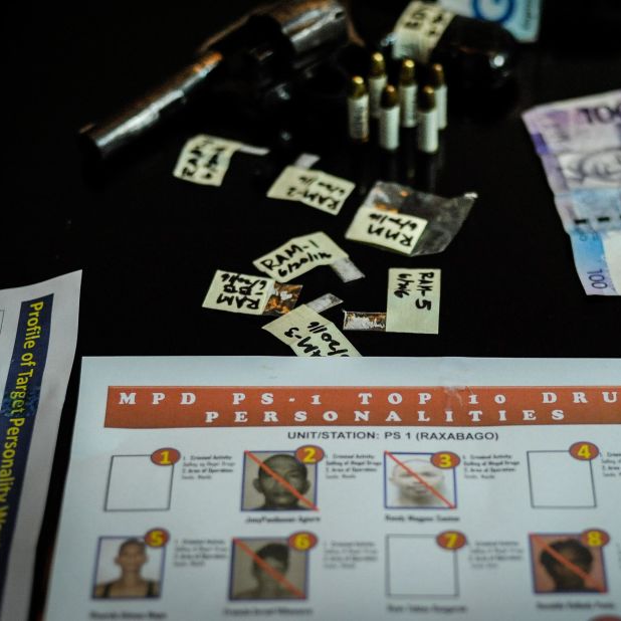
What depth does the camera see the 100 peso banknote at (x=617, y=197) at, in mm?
Close to 802 mm.
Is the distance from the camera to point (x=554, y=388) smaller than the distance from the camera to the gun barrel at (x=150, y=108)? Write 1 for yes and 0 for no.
1
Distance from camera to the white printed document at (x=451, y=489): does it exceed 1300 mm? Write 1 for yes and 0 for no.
0
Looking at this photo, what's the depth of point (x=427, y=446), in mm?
It's roughly 681 mm from the lens.
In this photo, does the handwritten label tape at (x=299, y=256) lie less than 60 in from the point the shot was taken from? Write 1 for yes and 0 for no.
1
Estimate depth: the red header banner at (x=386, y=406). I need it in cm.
The camera is 69.5 cm from the red header banner at (x=386, y=406).
